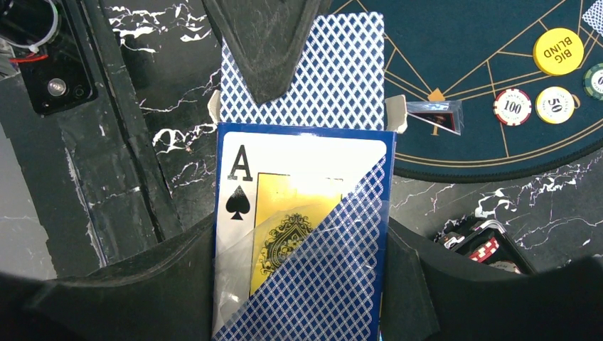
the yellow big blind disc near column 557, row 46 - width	2.2 inches
